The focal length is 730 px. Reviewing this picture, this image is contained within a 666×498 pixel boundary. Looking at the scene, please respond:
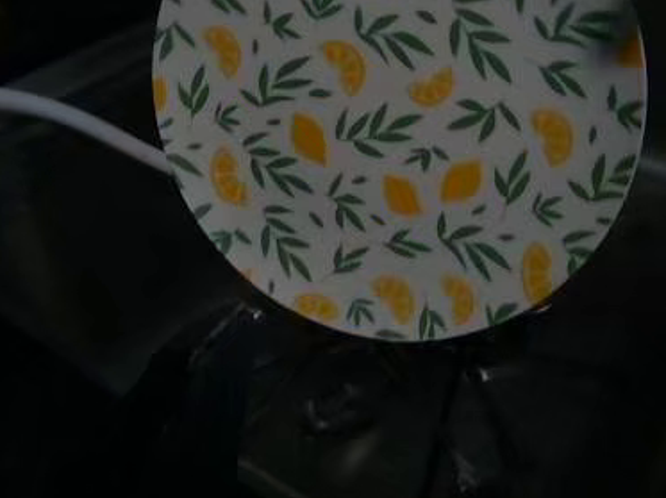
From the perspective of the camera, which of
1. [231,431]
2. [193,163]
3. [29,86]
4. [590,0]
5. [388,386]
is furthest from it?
[388,386]

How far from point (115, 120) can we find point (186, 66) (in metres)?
0.142

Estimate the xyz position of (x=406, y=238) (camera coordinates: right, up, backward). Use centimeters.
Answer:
(2.9, 0.4, -28.0)

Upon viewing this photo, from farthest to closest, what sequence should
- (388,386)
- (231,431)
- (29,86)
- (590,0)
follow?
(388,386) > (29,86) > (590,0) > (231,431)

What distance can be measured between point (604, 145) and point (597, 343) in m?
0.251

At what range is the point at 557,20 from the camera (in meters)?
0.241

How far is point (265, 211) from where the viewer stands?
29.4cm

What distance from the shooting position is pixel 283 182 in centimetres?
29.0

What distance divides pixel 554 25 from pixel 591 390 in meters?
0.269

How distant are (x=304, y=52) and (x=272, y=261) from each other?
0.085 metres

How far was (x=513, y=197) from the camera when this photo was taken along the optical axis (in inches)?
10.18

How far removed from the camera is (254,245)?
0.294 meters

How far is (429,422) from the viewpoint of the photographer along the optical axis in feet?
1.438

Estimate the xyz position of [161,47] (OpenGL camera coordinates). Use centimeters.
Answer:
(-6.2, 7.4, -26.4)

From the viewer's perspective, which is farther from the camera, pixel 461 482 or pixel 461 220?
pixel 461 482

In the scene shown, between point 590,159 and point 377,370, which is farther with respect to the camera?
point 377,370

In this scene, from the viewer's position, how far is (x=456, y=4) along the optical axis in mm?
251

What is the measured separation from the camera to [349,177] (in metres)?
0.280

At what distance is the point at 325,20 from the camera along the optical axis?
9.82 inches

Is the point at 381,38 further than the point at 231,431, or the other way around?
the point at 381,38

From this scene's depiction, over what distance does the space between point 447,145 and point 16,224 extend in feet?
0.705

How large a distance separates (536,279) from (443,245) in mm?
37

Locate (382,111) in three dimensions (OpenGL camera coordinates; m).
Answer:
(0.017, 0.048, -0.248)
